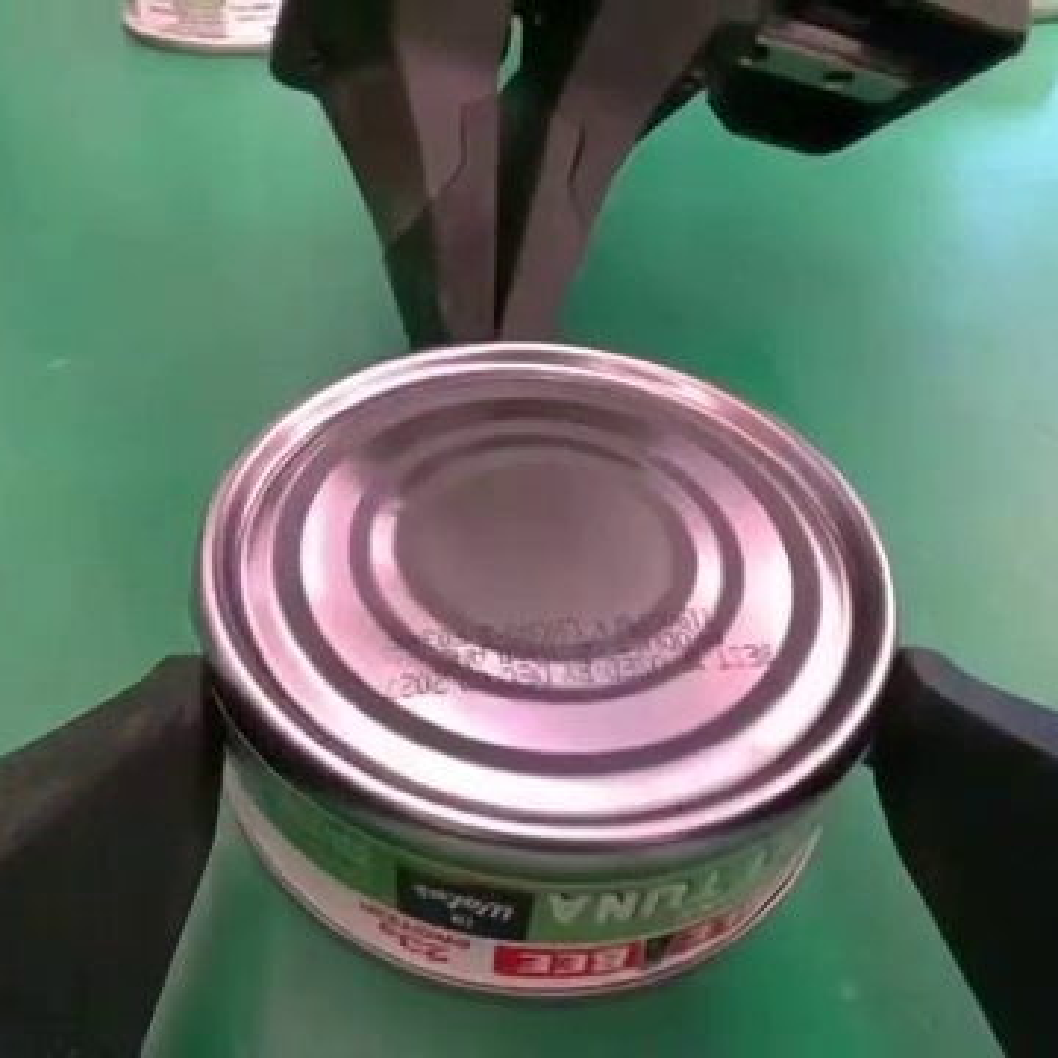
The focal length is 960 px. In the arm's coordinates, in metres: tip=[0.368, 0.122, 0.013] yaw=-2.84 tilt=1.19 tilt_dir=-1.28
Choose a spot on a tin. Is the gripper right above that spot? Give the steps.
Tin: pixel (542, 683)
Spot straight below the gripper: (553, 693)
Offset right in the picture ≈ -0.003 m
Offset up in the picture ≈ -0.009 m
Picture right, in the arm's axes = (cos(yaw), sin(yaw)) = (cos(-2.84), sin(-2.84)) = (-0.955, -0.297)
Picture up, in the arm's axes = (-sin(yaw), cos(yaw)) = (0.297, -0.955)
Move = offset right × picture right + offset up × picture up = -0.003 × (-0.955, -0.297) + (-0.009) × (0.297, -0.955) = (0.000, 0.009) m
Target = tip + move = (0.368, 0.122) + (0.000, 0.009) = (0.368, 0.131) m
Length of the move = √(0.000² + 0.009²) = 0.009 m
Lined up (within 0.02 m)? 0.009 < 0.02, so yes
